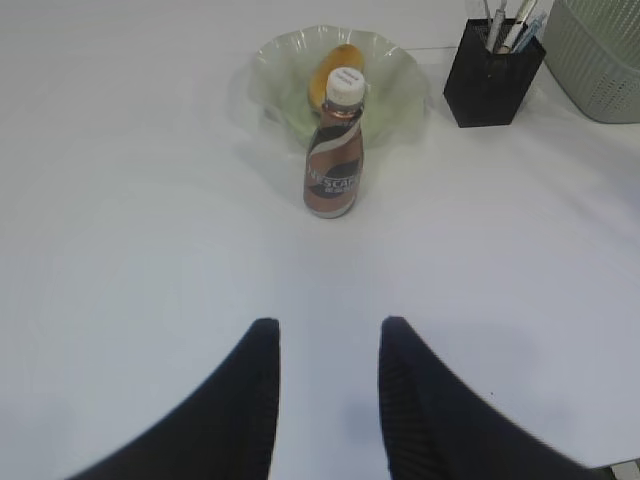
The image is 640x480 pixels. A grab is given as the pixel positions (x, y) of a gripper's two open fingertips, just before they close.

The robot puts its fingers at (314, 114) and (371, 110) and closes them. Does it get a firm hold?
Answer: Yes

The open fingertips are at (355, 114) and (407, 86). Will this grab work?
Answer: No

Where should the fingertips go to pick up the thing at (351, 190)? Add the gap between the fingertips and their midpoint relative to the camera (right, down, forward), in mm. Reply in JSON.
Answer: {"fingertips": [[309, 107], [374, 117]], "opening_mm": 58, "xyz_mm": [18, -97, 428]}

